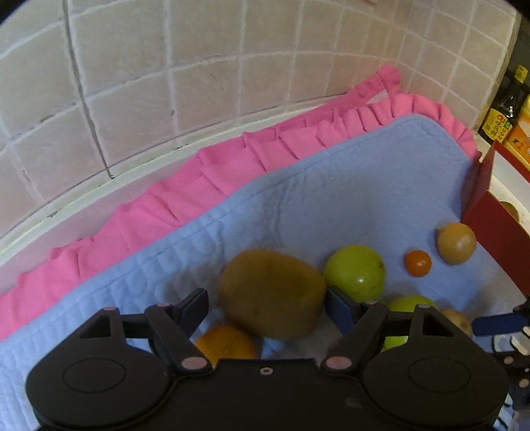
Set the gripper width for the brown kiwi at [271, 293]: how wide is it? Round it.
about 0.06 metres
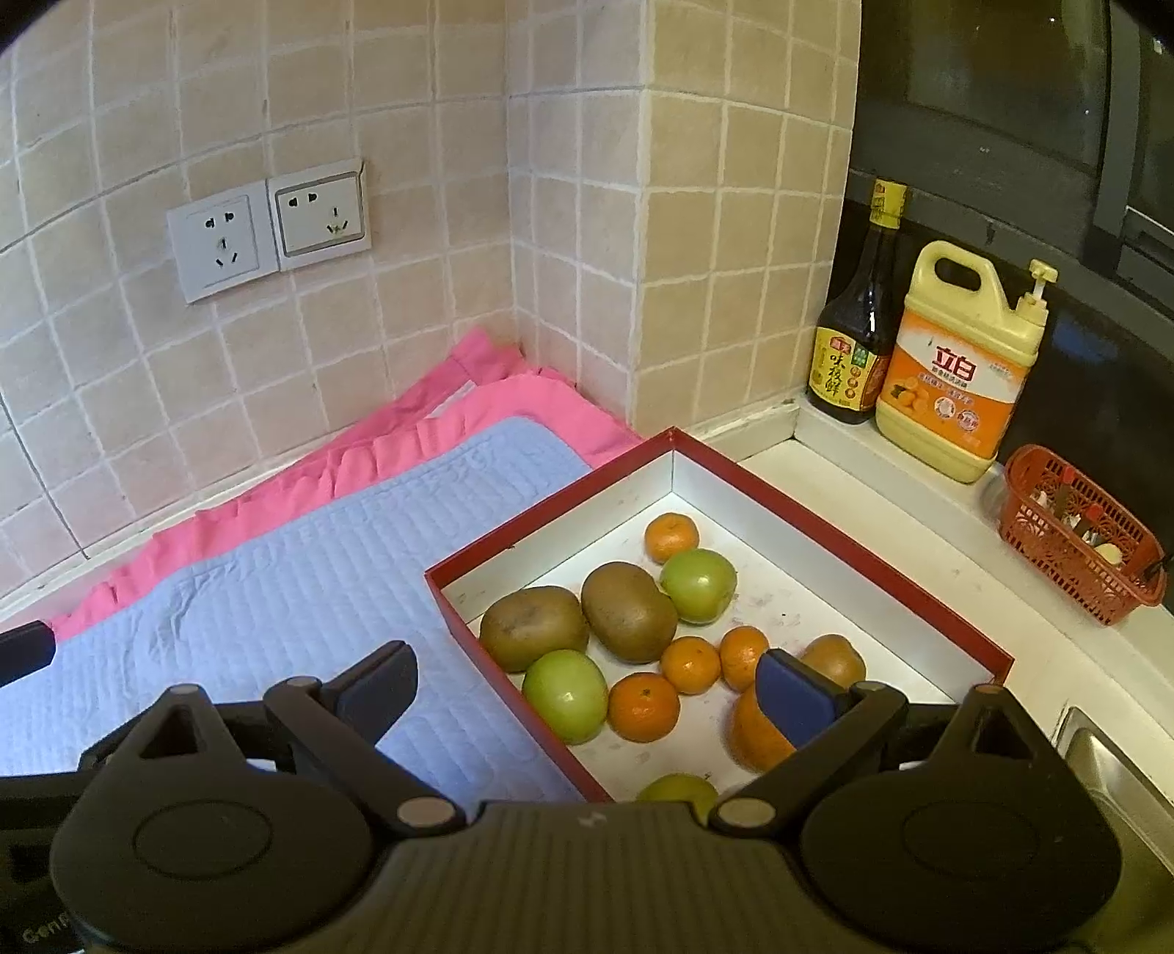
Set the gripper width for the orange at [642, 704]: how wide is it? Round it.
about 0.04 metres
